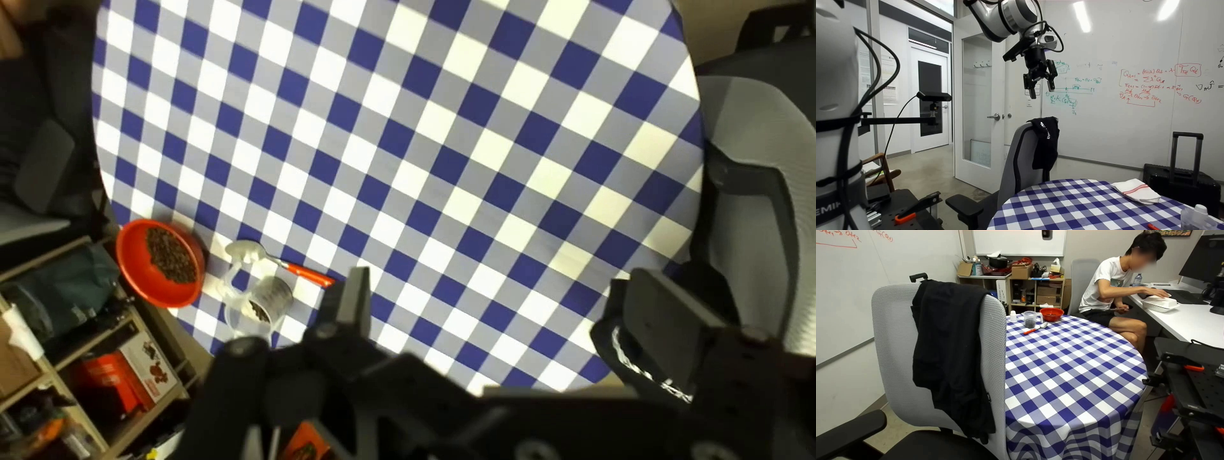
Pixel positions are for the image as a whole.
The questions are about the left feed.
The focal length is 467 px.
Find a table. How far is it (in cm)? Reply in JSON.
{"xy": [459, 186], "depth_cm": 65.7}
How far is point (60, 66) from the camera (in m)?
1.10
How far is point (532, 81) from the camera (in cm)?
57.8
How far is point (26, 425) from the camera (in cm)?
162.4
